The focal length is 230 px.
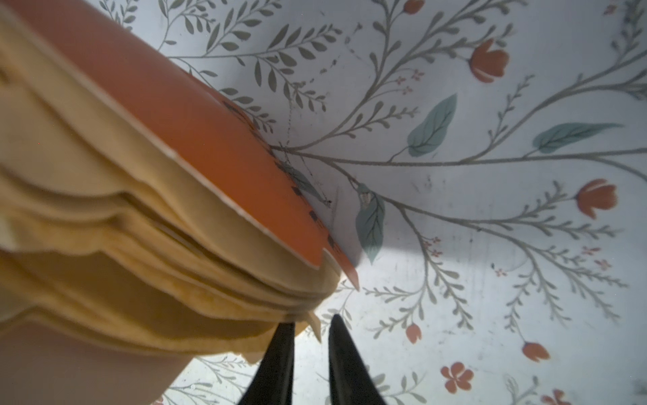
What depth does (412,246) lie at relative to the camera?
120 millimetres

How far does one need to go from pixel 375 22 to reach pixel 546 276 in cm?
14.2

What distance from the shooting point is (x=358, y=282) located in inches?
4.97

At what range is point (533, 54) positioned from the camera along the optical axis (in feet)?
0.328

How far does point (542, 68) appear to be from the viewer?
3.93 inches

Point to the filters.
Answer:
(122, 252)

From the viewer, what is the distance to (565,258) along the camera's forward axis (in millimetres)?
106

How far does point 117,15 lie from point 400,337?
0.805 ft

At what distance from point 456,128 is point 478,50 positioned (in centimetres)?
3.3

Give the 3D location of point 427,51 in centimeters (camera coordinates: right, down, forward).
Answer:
(5.5, -6.5, 10.8)

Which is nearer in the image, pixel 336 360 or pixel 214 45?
pixel 336 360

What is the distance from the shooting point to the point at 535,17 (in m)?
0.098

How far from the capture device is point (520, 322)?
0.113 meters

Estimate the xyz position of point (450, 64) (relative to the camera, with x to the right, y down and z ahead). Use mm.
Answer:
(65, -58, 107)

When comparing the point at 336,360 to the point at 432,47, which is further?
the point at 432,47

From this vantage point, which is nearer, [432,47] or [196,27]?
[432,47]

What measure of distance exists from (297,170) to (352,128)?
0.036 meters

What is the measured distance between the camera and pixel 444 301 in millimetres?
120
